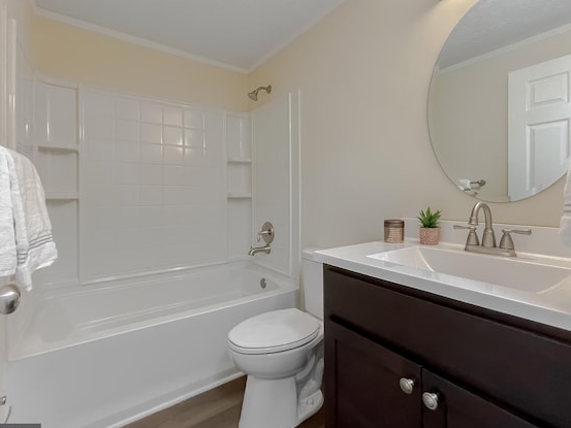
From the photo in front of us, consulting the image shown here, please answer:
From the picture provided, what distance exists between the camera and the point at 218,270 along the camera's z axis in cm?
261

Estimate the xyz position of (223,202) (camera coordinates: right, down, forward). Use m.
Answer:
(-0.57, -0.11, 2.65)

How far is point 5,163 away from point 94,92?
4.95ft

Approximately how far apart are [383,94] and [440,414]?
1.38 metres

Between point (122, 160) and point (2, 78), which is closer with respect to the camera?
point (2, 78)

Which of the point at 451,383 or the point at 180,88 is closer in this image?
the point at 451,383

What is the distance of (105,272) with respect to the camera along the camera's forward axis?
213 centimetres

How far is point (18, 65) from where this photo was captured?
53.5 inches

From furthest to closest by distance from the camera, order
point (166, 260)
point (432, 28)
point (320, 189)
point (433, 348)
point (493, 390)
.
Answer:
point (166, 260) → point (320, 189) → point (432, 28) → point (433, 348) → point (493, 390)

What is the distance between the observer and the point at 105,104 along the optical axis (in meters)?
2.10

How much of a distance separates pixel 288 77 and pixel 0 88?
1.65 meters

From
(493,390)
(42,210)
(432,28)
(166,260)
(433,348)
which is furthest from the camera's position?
(166,260)

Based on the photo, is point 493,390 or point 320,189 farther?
point 320,189

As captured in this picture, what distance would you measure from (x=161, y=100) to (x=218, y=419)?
2.23 metres

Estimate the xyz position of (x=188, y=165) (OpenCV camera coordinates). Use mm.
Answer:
(-834, -424, 2466)

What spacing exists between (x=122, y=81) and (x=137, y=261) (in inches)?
54.6

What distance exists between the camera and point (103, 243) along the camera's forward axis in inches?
83.7

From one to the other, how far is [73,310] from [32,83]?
147 centimetres

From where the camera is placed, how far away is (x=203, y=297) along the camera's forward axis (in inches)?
99.1

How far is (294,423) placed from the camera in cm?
143

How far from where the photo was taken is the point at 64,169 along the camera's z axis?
201 cm

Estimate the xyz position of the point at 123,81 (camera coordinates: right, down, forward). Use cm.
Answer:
(-124, -102, 218)

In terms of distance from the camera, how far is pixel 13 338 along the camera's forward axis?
4.35ft
